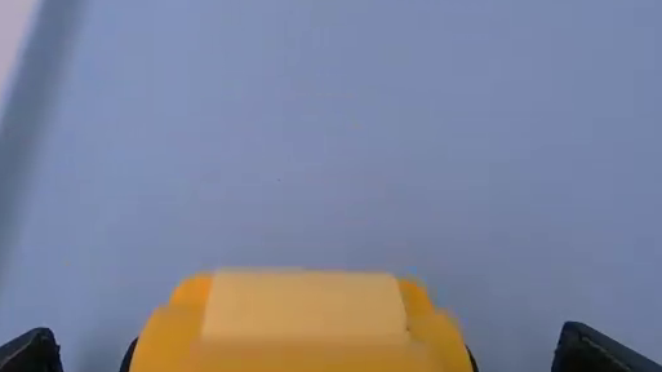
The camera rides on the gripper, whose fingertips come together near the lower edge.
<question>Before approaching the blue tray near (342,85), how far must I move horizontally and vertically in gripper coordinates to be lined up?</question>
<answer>Move the gripper 0.4 inches right and 1.1 inches up.</answer>
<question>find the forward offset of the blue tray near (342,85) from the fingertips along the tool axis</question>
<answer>The blue tray near (342,85) is 3.0 inches ahead.</answer>
